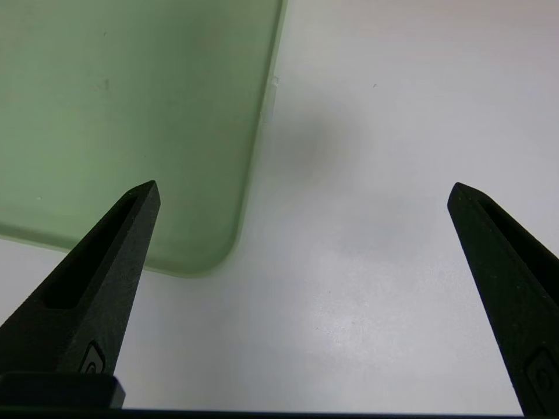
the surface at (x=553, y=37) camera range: 247 mm
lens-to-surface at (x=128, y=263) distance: 93 mm
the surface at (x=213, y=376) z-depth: 258 mm
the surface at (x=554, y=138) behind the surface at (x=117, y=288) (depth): 165 mm
